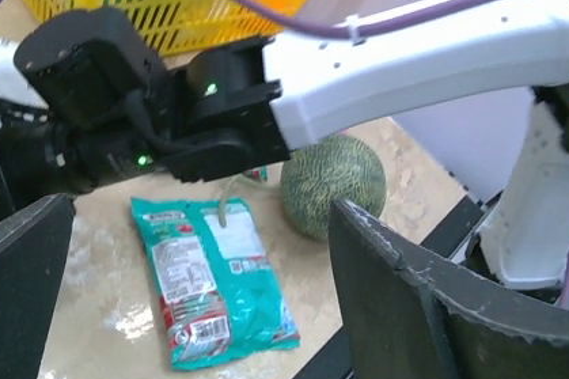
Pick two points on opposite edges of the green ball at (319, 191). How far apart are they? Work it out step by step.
Real size ≈ 11.3 cm
Opposite edges: (284, 207), (381, 164)
Size in the image = sqrt((381 - 284)^2 + (207 - 164)^2) = 106 px
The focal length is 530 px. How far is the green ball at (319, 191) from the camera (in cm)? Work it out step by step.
Distance from the camera = focal length * real size / size in the image = 530 * 11.3 / 106 = 56.5 cm
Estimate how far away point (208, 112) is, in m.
0.316
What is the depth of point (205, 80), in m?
0.335
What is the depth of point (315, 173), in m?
0.549
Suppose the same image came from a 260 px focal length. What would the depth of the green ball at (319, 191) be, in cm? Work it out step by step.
Distance from the camera = focal length * real size / size in the image = 260 * 11.3 / 106 = 27.7 cm
